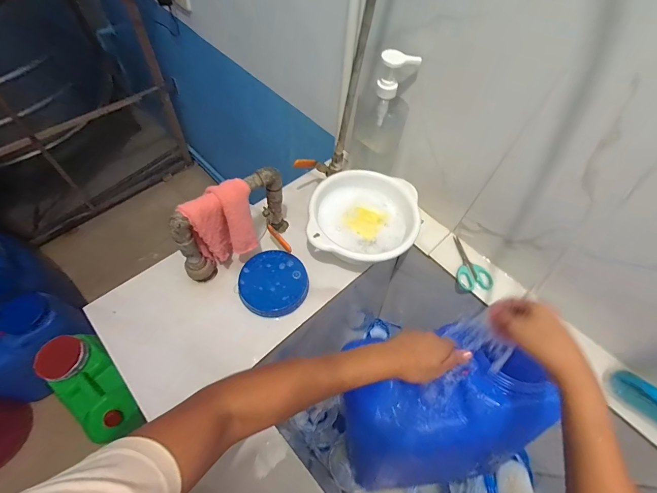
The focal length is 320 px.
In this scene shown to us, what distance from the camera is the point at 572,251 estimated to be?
1.689 feet

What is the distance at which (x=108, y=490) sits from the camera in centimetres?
20.7

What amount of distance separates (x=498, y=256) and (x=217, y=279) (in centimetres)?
53.5

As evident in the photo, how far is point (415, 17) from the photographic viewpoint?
483mm

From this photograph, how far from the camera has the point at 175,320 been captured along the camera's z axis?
21.48 inches

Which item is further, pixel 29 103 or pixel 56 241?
pixel 56 241

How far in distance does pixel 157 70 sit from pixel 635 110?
153.0 cm

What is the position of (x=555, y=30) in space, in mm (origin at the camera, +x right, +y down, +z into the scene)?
(267, -254, 378)

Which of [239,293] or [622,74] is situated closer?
[622,74]

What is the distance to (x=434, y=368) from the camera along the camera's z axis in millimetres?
422

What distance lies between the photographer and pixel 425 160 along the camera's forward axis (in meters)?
0.635

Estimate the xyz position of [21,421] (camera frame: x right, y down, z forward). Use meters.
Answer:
(-1.047, 0.595, 1.091)

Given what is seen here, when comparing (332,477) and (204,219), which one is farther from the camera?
(332,477)

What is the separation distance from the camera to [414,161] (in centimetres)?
64.8

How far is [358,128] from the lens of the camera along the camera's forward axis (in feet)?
2.177

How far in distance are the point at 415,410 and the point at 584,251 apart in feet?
1.178

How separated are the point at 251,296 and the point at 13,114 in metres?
1.229

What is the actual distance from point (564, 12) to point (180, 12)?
109.8 cm

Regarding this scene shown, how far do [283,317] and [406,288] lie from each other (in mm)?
497

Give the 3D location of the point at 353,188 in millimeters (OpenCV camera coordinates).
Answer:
(50, -118, 650)

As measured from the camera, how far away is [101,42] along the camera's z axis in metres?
1.635

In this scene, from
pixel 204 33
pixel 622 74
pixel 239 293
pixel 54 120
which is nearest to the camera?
pixel 622 74

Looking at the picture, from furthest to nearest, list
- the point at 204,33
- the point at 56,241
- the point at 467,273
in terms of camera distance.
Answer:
1. the point at 56,241
2. the point at 204,33
3. the point at 467,273
